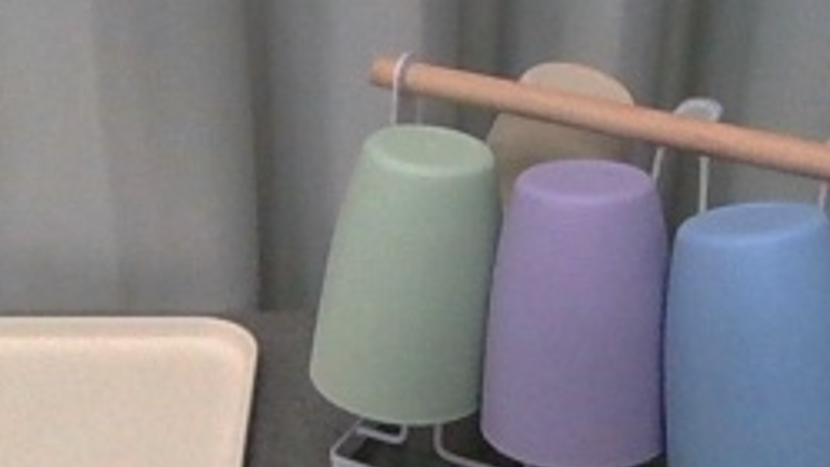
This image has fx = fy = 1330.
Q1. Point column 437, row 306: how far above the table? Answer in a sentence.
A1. It's 4.4 inches up.

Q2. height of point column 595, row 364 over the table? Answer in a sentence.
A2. It's 4.2 inches up.

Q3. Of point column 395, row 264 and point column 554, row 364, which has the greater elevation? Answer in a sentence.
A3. Point column 395, row 264 is higher.

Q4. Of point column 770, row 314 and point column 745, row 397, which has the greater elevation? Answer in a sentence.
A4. Point column 770, row 314 is higher.

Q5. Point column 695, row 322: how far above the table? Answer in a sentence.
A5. Its height is 5.2 inches.

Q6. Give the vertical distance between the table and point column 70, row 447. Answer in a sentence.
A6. It's 0.0 inches up.

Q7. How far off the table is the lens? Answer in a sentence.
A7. The camera is at 14.8 inches.

